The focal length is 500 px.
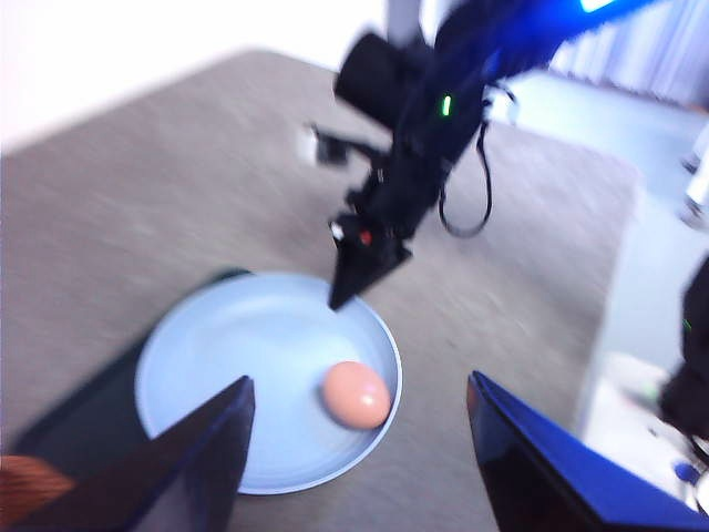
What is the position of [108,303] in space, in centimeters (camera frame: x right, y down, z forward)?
(-26.2, 3.8, 50.9)

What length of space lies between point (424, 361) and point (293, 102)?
583 mm

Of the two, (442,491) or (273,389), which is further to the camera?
(273,389)

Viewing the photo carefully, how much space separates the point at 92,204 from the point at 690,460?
27.28 inches

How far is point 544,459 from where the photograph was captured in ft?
0.27

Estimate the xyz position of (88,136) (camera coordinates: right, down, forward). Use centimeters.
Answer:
(-41.3, -18.9, 74.5)

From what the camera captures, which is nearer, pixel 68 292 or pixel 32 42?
pixel 68 292

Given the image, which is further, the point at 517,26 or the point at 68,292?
the point at 68,292

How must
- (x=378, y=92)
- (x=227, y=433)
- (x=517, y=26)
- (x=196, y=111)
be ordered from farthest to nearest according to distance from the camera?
1. (x=196, y=111)
2. (x=378, y=92)
3. (x=517, y=26)
4. (x=227, y=433)

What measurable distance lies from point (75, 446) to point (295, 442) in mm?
169

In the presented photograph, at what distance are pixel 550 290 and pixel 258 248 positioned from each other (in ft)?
1.12

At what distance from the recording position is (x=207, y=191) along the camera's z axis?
67.2 cm

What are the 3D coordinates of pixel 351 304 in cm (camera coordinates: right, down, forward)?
(-1.6, 3.8, 48.4)

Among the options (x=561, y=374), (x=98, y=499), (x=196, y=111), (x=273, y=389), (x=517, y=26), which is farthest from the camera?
(x=196, y=111)

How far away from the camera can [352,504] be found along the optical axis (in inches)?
15.04

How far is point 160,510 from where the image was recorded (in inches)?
2.98

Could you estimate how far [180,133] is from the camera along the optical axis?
2.551ft

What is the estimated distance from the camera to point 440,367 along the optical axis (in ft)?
1.59

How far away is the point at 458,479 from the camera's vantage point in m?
0.40

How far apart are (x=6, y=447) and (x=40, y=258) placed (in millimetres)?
231

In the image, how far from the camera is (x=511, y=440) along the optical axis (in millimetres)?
95

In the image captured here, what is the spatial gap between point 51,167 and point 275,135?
12.24 inches

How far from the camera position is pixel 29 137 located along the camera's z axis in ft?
2.39
